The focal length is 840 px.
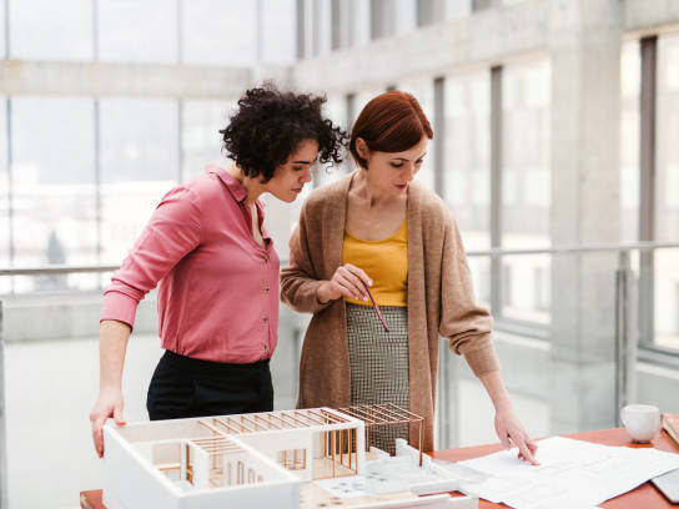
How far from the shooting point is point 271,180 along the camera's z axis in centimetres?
158

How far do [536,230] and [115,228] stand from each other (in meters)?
5.92

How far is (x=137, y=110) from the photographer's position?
36.4ft

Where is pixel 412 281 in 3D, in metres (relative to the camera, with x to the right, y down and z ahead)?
(0.15, 0.06, 1.73)

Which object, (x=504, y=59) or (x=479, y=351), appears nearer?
(x=479, y=351)

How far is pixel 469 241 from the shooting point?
323 inches

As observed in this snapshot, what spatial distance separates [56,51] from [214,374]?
10244mm

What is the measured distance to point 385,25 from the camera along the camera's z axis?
9.83m

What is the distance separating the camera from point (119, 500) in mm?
1218

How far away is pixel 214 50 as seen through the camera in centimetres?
1160

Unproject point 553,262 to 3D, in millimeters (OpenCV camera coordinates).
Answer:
(1260, 48, 4942)

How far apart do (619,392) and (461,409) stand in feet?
3.75

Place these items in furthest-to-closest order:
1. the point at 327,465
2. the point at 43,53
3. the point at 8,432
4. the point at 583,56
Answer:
1. the point at 43,53
2. the point at 583,56
3. the point at 8,432
4. the point at 327,465

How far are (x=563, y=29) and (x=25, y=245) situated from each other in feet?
24.0

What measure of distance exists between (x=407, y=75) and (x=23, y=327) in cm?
638

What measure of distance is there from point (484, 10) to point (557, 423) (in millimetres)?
4166

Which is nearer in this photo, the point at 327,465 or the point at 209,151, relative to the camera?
the point at 327,465

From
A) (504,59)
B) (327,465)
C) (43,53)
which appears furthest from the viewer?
(43,53)

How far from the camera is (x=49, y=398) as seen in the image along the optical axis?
8.83 ft

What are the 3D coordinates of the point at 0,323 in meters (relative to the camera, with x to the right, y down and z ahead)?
(-1.03, 0.21, 2.57)

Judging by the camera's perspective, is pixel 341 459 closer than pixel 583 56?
Yes

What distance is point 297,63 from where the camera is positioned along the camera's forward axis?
10.8 metres

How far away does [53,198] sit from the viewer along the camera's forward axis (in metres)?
10.7
